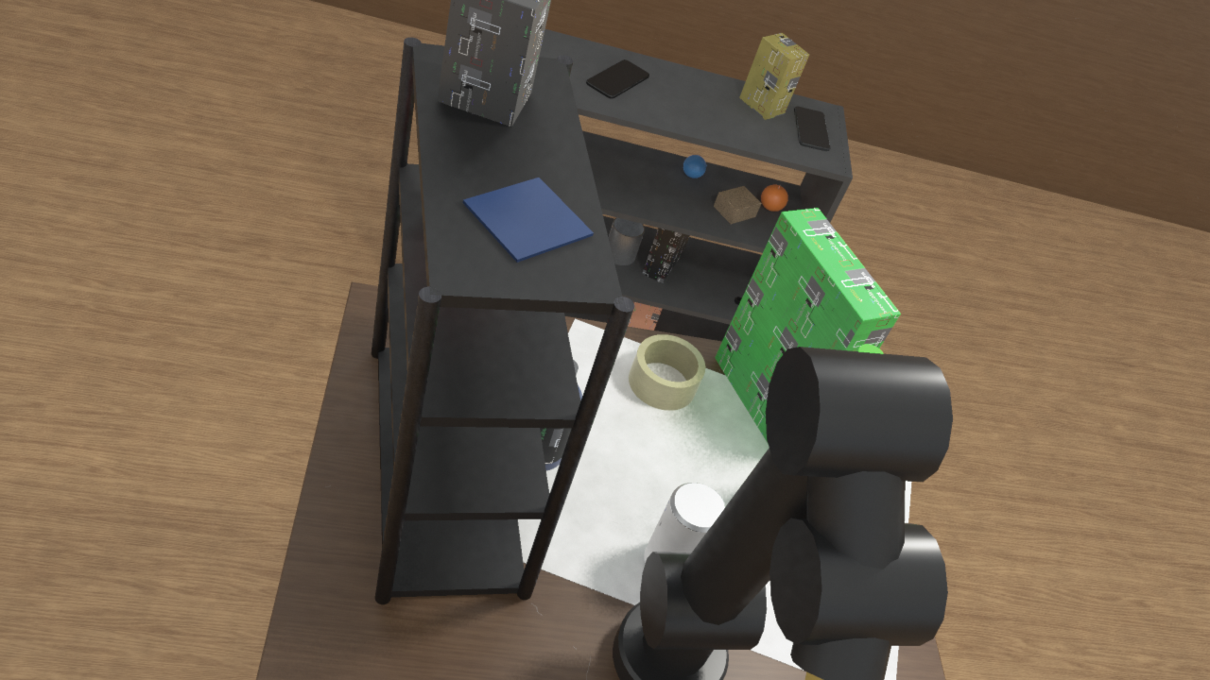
depth reading for the point at (710, 333) (feet): 10
est. distance the box seen at (801, 306) to the point at (710, 333) (feet): 5
the tile seen at (527, 219) depth from viewpoint (feet): 3
camera range to the box seen at (801, 306) (feet): 4
farther from camera (the point at (547, 421) vs the point at (745, 161)): point at (745, 161)
the point at (749, 291) distance from viewpoint (feet): 5
the point at (35, 667) depth (from camera) (feet): 6
depth to the point at (746, 8) (feet): 11
